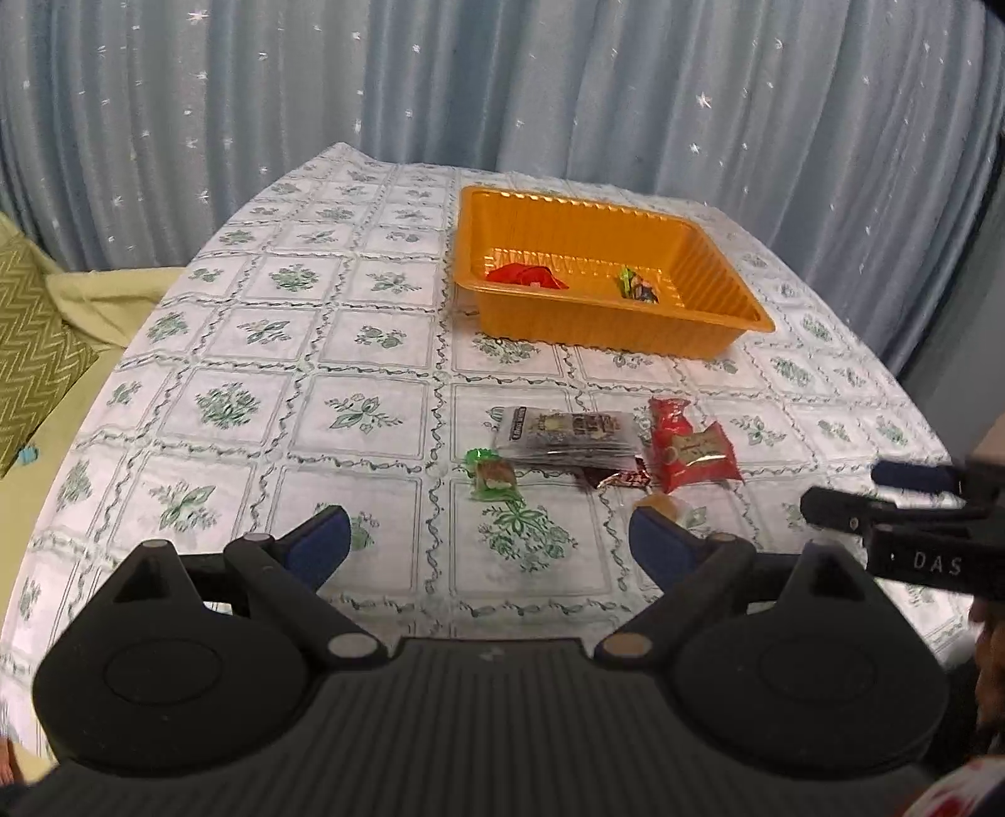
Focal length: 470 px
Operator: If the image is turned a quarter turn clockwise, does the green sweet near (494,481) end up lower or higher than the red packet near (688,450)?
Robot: higher
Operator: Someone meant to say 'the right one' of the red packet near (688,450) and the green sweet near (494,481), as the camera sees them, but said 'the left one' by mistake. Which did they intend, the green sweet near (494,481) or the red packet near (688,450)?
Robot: the red packet
